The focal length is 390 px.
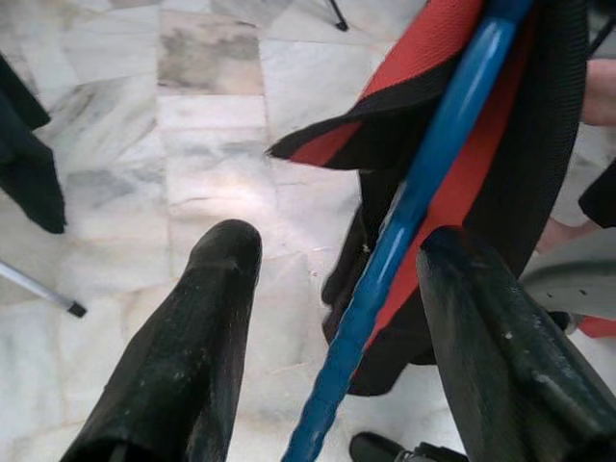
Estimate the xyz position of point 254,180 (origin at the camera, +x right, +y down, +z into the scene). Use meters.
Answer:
(-0.130, -0.128, 0.971)

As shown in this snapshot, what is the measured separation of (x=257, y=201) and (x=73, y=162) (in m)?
0.516

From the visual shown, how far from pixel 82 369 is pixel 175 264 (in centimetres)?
28.6

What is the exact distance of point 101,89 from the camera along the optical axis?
3.714ft

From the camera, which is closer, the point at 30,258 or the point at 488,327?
the point at 488,327

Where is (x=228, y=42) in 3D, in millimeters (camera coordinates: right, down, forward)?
(-235, -571, 1168)

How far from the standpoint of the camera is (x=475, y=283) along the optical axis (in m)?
0.071

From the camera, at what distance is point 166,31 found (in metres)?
1.203

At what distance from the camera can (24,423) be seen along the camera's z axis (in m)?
0.775

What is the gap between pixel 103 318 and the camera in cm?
85.3

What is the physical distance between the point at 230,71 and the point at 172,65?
0.588ft

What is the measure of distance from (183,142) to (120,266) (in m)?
0.357

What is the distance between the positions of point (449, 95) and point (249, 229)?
62 millimetres

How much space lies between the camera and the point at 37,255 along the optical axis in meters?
0.923

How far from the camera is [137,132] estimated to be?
1055 millimetres

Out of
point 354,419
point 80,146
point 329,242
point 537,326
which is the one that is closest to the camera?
point 537,326

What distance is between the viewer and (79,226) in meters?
0.947

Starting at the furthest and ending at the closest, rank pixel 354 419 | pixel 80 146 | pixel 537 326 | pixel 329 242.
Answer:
pixel 80 146 → pixel 329 242 → pixel 354 419 → pixel 537 326

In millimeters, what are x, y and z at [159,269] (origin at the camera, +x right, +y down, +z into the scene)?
(-338, 86, 892)

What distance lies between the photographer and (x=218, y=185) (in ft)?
3.187

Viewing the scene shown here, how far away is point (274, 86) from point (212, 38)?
28.4 centimetres

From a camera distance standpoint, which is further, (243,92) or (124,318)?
(243,92)
